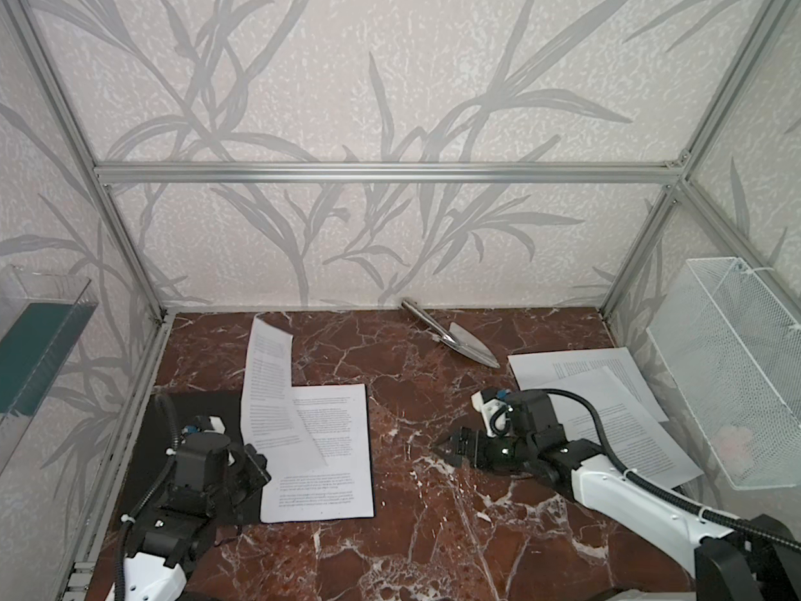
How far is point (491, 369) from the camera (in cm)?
112.1
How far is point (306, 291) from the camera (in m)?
1.241
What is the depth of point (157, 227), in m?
1.079
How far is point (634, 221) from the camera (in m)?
1.086
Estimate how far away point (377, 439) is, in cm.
99.6
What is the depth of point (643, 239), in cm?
109.3
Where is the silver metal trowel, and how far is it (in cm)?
(459, 337), 116.8 cm
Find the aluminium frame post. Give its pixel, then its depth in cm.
(145, 283), 117.4 cm
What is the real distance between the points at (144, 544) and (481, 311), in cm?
96.0
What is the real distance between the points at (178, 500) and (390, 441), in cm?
49.7
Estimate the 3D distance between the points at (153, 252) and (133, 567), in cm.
81.4
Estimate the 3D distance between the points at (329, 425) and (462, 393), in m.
0.316
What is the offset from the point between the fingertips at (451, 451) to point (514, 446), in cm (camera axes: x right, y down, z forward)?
7.9, -3.3, -11.7
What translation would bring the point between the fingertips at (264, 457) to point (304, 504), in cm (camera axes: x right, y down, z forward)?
5.9, 11.0, 8.9
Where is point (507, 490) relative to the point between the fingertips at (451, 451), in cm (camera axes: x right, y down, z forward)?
12.1, 8.9, 5.6
